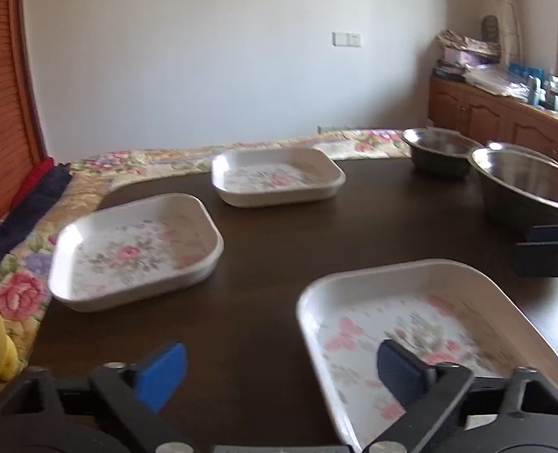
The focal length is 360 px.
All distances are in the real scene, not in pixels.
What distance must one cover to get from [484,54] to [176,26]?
69.62 inches

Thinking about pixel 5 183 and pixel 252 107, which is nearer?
pixel 5 183

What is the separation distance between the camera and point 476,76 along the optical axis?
5.450 ft

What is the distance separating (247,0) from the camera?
5.713 ft

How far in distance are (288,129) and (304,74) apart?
1.156 ft

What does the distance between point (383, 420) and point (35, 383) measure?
0.537 feet

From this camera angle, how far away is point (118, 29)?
1678 mm

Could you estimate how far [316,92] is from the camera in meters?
2.07

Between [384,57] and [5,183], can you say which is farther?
[384,57]

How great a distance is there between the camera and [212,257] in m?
0.28

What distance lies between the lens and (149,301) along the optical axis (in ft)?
0.85

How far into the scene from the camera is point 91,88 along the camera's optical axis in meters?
1.80

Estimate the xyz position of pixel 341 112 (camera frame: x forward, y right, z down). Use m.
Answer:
(2.145, 0.378, -0.705)

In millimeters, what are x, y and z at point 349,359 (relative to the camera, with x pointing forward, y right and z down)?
(205, 42, 79)

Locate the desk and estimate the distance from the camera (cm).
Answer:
[270,304], 25.3 cm

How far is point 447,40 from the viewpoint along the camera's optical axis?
1866mm

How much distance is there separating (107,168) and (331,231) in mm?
1100

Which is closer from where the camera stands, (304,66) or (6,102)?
(6,102)
